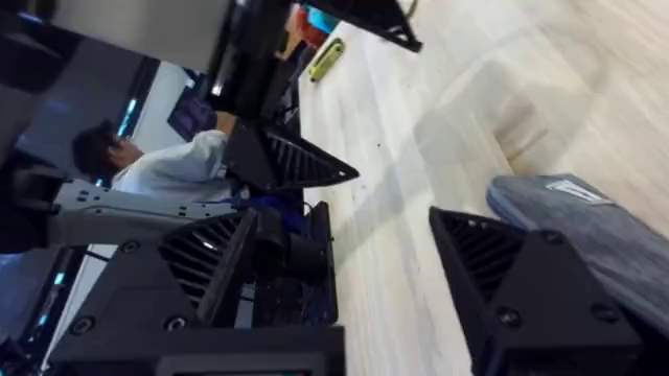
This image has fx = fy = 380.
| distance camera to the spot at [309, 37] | 0.983 m |
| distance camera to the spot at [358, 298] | 0.491 m |
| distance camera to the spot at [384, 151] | 0.551 m |
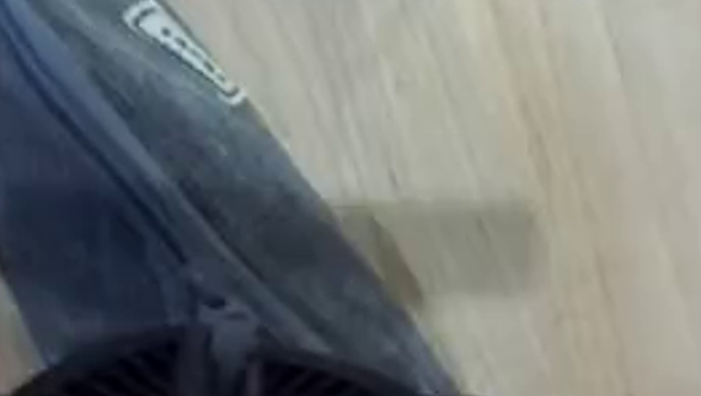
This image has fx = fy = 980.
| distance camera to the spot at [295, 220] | 0.229 m |
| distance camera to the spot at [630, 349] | 0.332 m |
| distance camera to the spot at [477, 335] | 0.321 m |
